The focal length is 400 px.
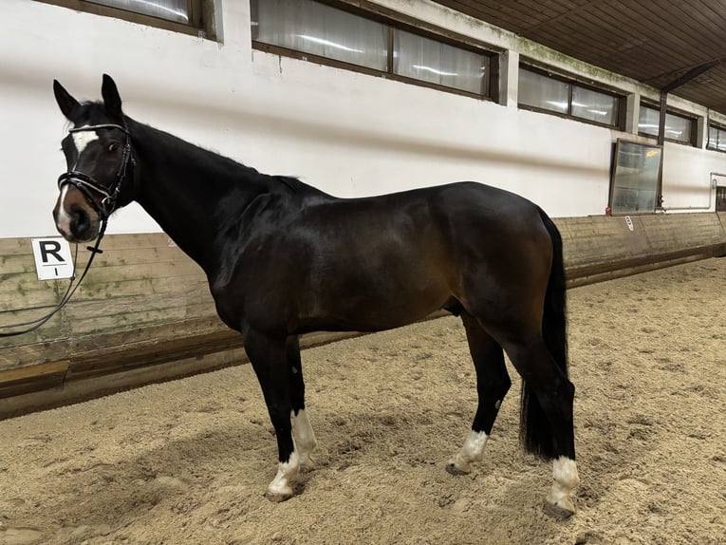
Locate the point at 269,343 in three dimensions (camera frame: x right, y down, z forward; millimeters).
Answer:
(-356, 268, 1525)

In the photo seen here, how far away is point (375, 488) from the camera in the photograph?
1.62m

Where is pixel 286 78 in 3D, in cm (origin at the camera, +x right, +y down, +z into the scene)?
(-63, -158, 327)

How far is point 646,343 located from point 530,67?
405 cm

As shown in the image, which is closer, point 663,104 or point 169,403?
point 169,403

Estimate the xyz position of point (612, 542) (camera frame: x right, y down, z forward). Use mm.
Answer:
(811, 877, 1305)

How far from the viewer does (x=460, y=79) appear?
478 centimetres

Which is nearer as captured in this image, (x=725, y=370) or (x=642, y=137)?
(x=725, y=370)

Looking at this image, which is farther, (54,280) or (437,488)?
(54,280)

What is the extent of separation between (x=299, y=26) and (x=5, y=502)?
11.9 feet

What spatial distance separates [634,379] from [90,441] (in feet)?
10.4

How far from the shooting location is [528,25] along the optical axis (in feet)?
15.6

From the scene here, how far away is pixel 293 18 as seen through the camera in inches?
133

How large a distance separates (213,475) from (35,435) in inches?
42.8

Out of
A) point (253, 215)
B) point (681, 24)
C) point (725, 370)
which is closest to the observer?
point (253, 215)

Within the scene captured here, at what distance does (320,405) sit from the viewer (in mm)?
2369

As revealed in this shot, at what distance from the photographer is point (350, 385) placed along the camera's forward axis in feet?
8.61

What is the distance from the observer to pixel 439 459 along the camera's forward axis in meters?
1.82

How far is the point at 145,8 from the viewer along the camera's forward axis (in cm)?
274

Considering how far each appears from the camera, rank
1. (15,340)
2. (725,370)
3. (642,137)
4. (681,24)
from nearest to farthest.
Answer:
(15,340)
(725,370)
(681,24)
(642,137)

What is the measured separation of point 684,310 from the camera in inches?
162

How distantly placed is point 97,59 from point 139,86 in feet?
0.83

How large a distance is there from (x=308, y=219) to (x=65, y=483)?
1.52 m
